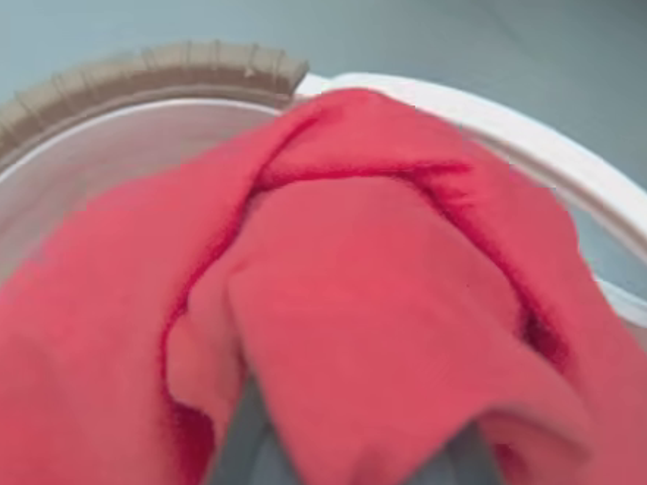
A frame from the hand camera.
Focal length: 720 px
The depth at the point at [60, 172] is 196 mm.
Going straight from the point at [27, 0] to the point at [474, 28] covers 233 mm.
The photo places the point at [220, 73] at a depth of 176 mm.
